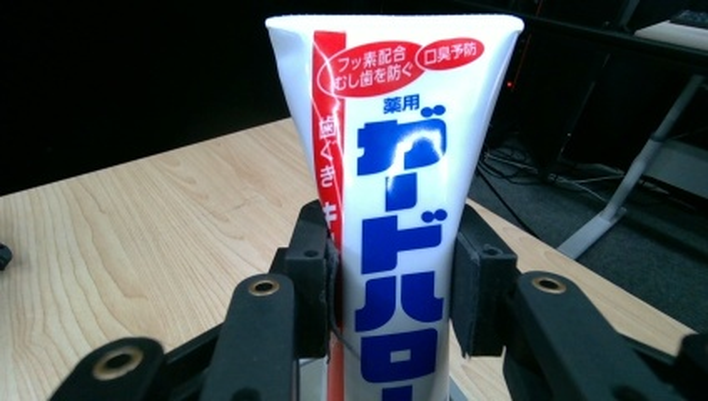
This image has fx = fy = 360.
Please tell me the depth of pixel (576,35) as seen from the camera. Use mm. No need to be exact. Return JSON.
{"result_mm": 863}

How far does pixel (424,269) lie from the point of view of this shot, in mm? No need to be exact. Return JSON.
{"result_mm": 83}

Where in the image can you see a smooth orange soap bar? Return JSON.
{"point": null}

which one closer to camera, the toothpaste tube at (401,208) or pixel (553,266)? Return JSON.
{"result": "toothpaste tube at (401,208)"}

